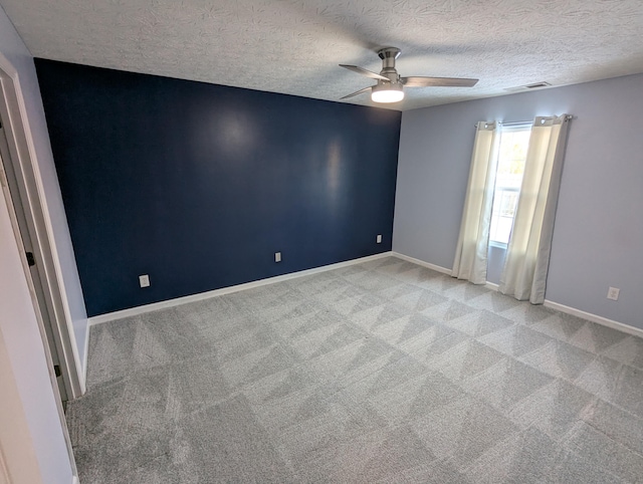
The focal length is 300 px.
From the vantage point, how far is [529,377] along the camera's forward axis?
2246mm

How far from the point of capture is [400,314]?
316 centimetres

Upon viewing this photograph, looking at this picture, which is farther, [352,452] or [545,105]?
[545,105]

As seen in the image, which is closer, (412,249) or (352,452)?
(352,452)

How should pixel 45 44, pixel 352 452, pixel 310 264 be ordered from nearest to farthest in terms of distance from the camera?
pixel 352 452
pixel 45 44
pixel 310 264

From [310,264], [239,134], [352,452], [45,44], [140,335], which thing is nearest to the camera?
[352,452]

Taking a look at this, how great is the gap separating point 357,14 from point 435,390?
2413 mm

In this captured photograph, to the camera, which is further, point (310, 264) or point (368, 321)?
point (310, 264)

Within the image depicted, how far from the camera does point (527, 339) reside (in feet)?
8.96

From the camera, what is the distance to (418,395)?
207cm

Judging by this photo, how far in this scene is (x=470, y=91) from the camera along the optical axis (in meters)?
3.30

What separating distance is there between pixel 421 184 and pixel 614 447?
350 centimetres

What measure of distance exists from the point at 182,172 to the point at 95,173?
2.37 feet

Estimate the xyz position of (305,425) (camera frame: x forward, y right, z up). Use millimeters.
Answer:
(1824, -95, -1122)

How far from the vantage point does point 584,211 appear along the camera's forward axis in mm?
3000

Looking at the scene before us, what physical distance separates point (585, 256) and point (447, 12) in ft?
9.34

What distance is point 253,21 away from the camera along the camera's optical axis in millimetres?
1707

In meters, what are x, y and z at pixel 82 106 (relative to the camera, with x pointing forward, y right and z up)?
(2.54, -2.04, 1.15)

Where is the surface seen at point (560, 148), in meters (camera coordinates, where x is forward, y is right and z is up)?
(3.04, 2.43, 0.96)

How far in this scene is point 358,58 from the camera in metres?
2.29

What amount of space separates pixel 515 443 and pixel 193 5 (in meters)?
2.97

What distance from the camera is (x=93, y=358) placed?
7.89ft

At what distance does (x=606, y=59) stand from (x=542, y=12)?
3.92 feet
